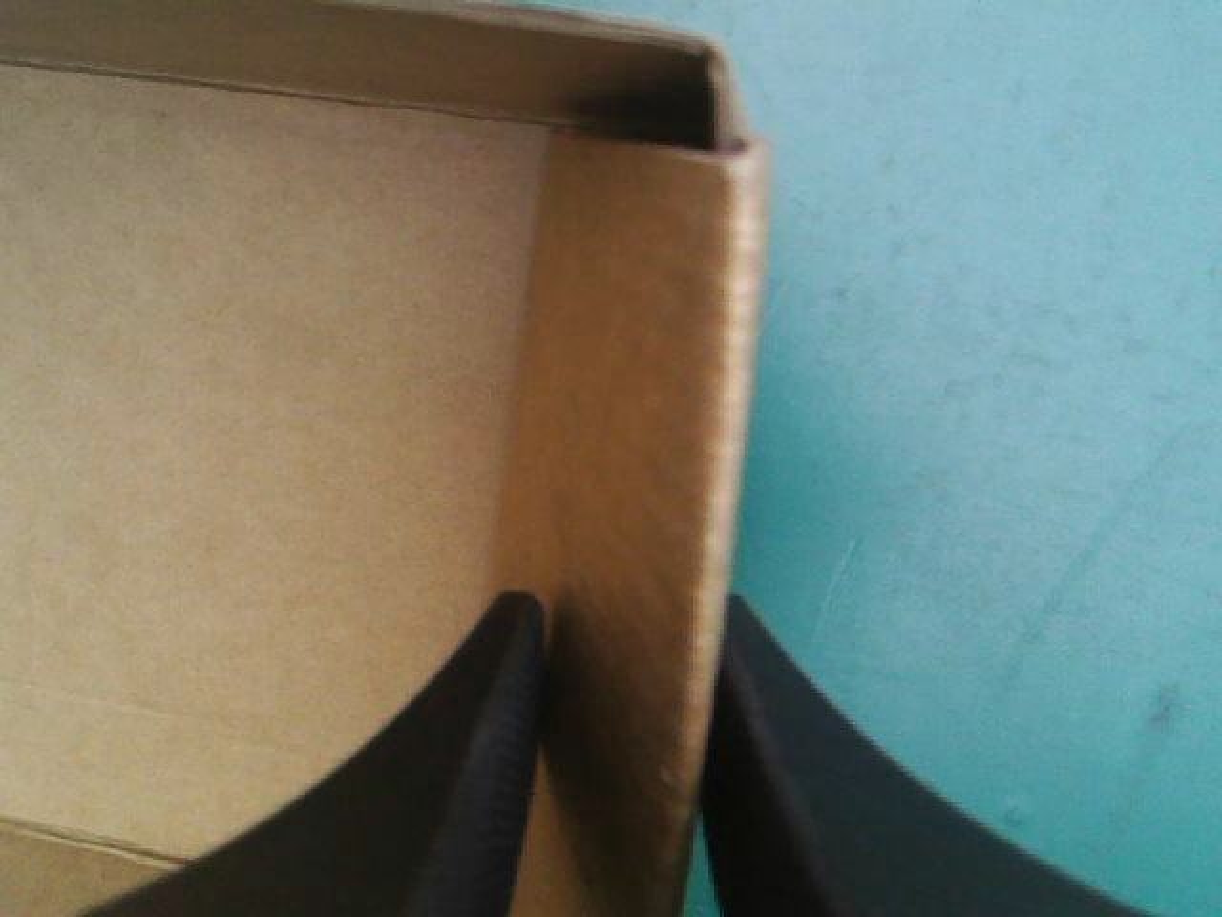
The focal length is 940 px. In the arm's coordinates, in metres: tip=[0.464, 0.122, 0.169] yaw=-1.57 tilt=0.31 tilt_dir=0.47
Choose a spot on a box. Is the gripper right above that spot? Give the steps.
Box: at (281, 386)
Going straight down, the gripper lands at: (667, 529)
Gap right in the image: about -0.079 m
Gap up in the image: about 0.029 m
Image right, in the arm's axes = (cos(yaw), sin(yaw)) = (cos(-1.57), sin(-1.57)) = (0.001, -1.000)
Image up, in the arm's axes = (-sin(yaw), cos(yaw)) = (1.000, 0.001)
Move = gap right * image right + gap up * image up = -0.079 * (0.001, -1.000) + 0.029 * (1.000, 0.001) = (0.029, 0.079) m
Goal = tip + move = (0.464, 0.122) + (0.029, 0.079) = (0.493, 0.201) m
Distance to move = sqrt(0.029^2 + 0.079^2) = 0.084 m
Lined up (within 0.02 m)? 0.084 >= 0.02, so no
